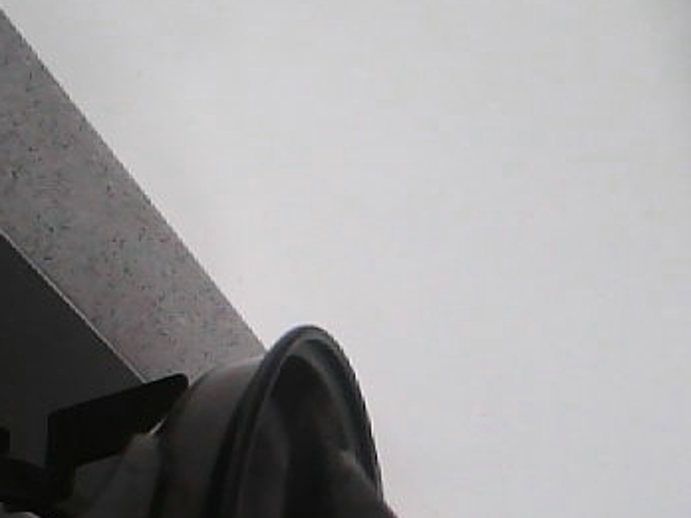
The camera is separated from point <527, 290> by 49.1 cm.
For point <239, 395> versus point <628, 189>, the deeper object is point <628, 189>.
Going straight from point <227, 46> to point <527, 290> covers 19.6 cm.
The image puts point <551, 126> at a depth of 42.1 cm.
